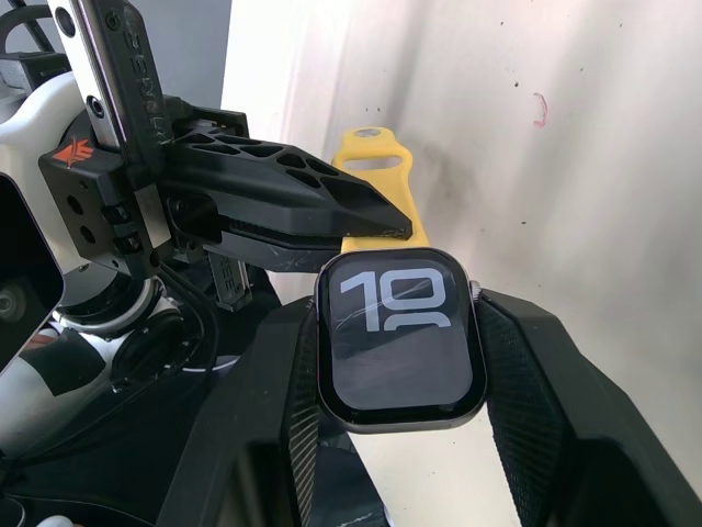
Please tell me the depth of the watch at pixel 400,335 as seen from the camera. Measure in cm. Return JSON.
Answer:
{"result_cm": 9.2}
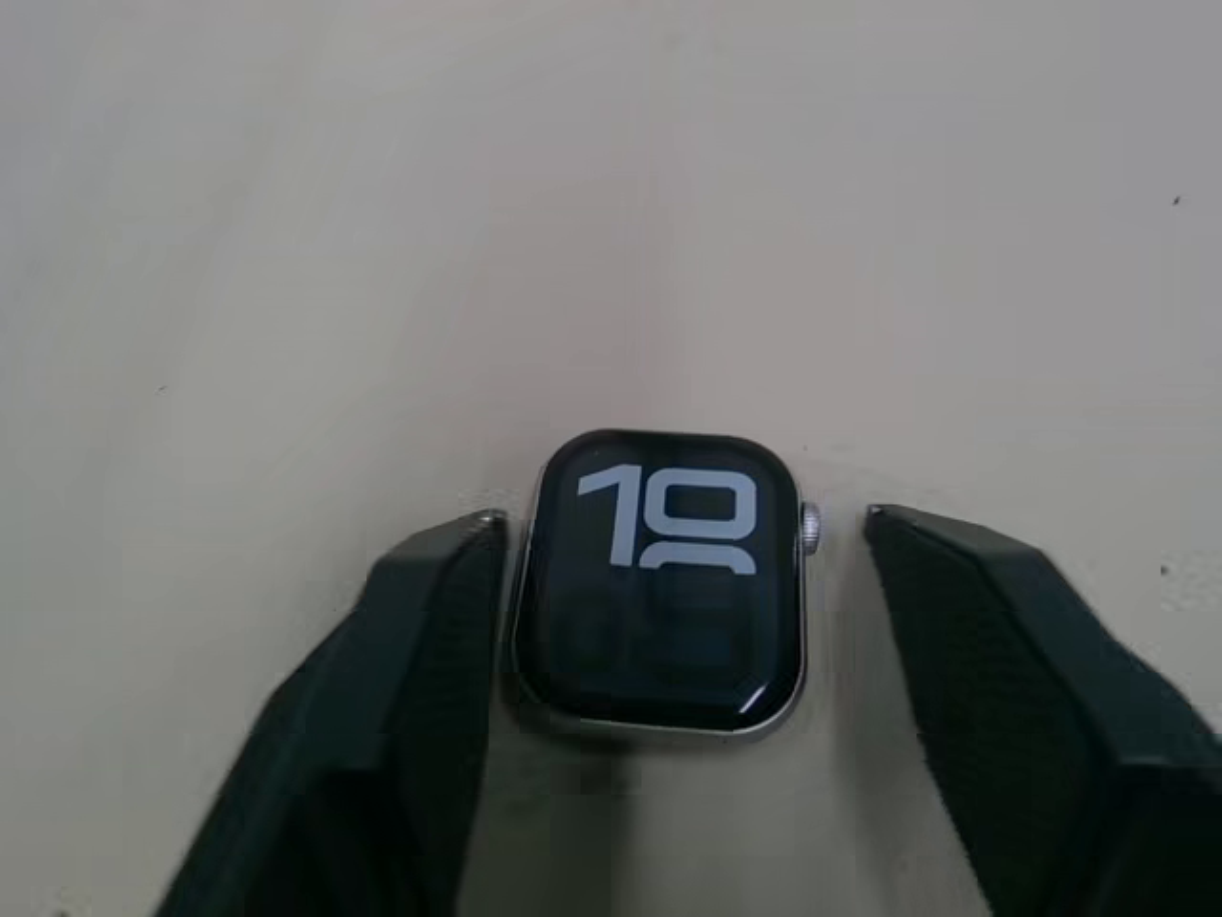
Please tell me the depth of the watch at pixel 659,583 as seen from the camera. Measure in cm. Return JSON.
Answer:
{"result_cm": 9.4}
